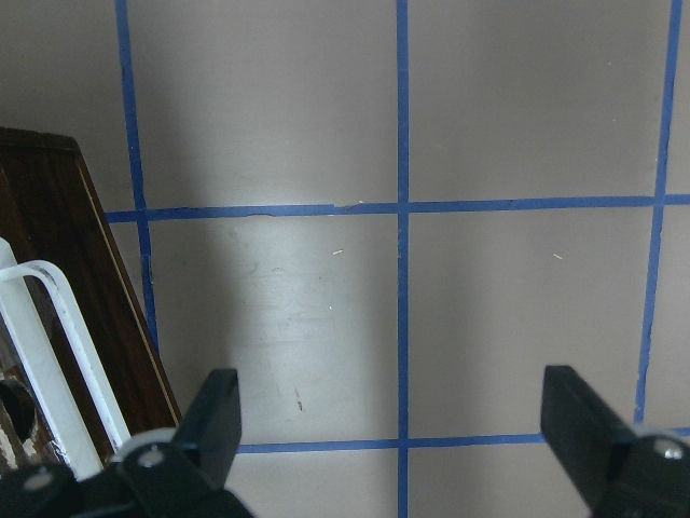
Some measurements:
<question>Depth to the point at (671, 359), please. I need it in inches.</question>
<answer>19.5 inches</answer>
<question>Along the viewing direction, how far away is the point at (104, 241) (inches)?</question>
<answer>17.4 inches</answer>
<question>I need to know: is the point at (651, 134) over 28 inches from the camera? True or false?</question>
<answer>false</answer>
